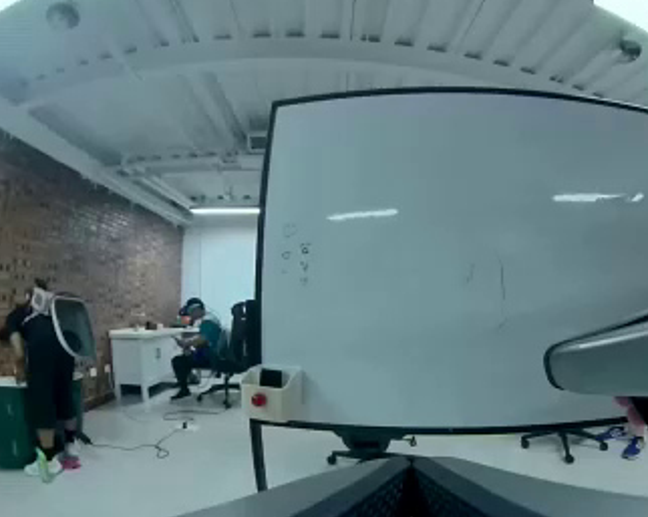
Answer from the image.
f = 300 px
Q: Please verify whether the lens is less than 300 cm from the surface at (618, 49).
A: yes
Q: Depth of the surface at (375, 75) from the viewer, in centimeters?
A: 226.5 cm
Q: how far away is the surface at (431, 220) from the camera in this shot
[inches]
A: 27.5 in
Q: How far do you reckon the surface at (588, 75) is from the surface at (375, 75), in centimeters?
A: 187.1 cm
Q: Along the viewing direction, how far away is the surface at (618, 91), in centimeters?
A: 186.8 cm
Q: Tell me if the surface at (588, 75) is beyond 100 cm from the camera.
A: yes
